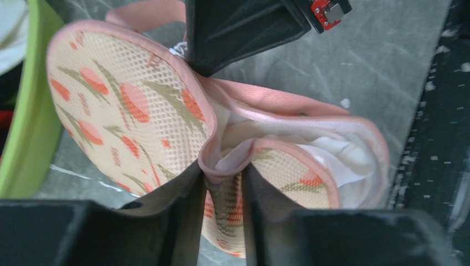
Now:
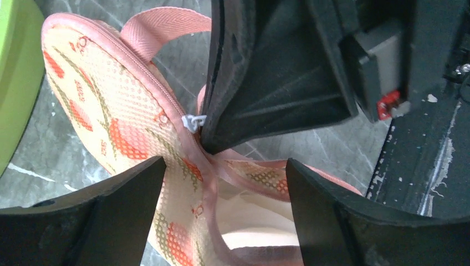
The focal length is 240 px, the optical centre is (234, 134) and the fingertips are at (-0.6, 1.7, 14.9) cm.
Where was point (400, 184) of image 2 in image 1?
[435, 162]
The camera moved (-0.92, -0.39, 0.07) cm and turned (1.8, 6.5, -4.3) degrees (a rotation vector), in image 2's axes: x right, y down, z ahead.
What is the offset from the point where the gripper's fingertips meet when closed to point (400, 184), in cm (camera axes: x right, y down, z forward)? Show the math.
Same point in image 1: (435, 162)
Lens distortion: small
Without the rotation = (435, 162) rotated by (-1.8, -6.5, 4.3) degrees = (391, 180)
Shift in x = 391 - 400 = -9 px, too small to triangulate
Estimated depth ~ 26.9 cm
Right of the camera ~ 18.9 cm
Down from the camera ~ 5.7 cm
From the fingertips = (right, down, depth) - fingertips = (18.9, 5.7, 26.9) - (-0.6, 1.7, 14.9) = (19.5, 4.0, 12.0) cm
Would the fingertips close on that exact spot? no
